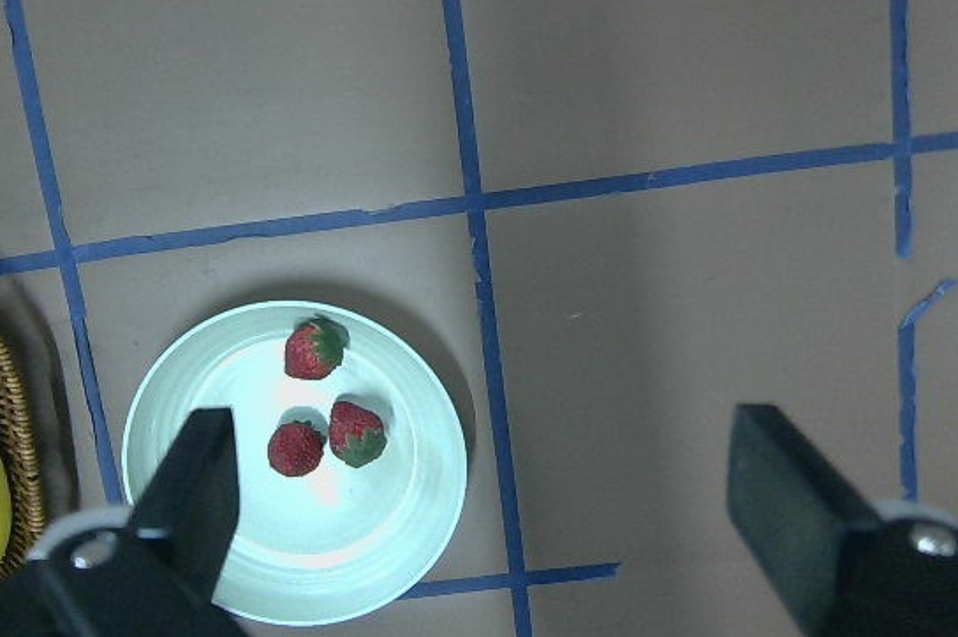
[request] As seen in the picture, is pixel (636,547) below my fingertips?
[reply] Yes.
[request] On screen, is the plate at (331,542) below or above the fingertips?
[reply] Below.
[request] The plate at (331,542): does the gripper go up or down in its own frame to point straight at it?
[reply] Down.
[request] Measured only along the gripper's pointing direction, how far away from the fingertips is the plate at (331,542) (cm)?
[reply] 29.8 cm.
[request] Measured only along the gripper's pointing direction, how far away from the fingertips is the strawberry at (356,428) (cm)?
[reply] 27.6 cm.
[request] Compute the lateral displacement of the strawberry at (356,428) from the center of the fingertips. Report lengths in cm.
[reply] 5.4 cm left.
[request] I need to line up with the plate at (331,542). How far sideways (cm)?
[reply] 7.3 cm left.
